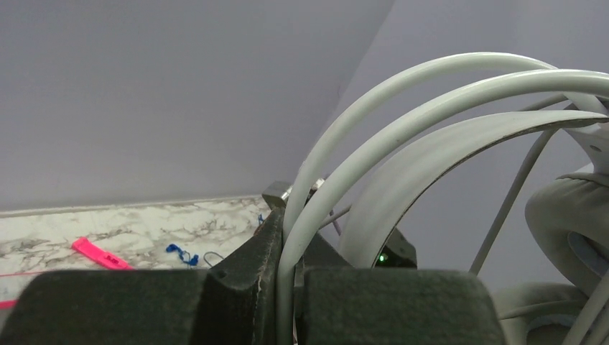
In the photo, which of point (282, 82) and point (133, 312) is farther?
point (282, 82)

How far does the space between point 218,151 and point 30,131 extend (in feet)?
1.23

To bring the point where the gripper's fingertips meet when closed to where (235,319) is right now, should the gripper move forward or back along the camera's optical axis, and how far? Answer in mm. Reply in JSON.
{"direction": "back", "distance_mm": 102}

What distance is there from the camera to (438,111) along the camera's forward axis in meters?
0.10

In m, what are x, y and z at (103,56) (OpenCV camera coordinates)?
(-0.346, -0.203, 0.522)

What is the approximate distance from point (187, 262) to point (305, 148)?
20.49 inches

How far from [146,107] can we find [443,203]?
2.339 ft

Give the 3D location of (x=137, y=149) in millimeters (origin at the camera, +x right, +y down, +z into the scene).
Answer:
(-370, -59, 672)

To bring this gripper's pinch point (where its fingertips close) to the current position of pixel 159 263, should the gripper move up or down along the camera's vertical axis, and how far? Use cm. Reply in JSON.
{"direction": "down", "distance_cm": 16.6}

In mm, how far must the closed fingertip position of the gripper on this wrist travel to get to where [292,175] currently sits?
939

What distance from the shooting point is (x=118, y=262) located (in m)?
0.60

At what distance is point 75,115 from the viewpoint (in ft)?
1.83

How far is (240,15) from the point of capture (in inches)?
24.10

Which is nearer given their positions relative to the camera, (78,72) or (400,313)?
(400,313)

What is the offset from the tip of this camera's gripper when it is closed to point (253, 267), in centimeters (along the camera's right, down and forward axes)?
(-0.6, 0.4, -7.1)

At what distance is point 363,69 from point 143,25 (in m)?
0.59

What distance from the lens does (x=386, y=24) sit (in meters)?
0.85

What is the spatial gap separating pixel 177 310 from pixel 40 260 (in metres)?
0.71

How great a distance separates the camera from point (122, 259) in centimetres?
62.2

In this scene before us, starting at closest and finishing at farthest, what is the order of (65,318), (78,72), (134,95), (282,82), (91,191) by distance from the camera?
(65,318), (78,72), (134,95), (91,191), (282,82)

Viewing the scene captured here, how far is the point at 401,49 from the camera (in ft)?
2.70

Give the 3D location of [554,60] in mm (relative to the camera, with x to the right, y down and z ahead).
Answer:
(487, -228, 605)

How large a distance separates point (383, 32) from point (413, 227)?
543mm

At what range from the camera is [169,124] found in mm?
679

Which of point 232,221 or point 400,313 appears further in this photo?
point 232,221

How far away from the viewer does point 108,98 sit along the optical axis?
0.57 metres

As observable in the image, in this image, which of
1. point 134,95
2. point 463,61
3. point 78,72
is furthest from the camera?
point 134,95
